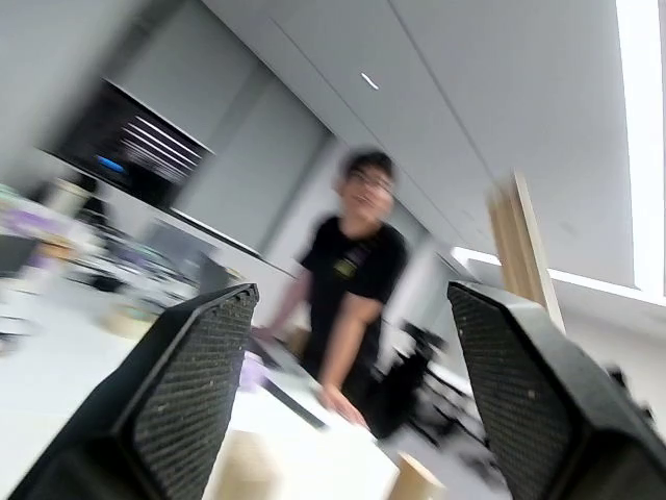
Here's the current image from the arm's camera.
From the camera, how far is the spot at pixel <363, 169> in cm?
100.9

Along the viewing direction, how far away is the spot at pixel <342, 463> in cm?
67.4

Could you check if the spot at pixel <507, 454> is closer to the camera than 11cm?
Yes

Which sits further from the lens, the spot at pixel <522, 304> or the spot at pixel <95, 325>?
spot at pixel <95, 325>

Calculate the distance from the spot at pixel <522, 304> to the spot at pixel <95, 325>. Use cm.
88.0

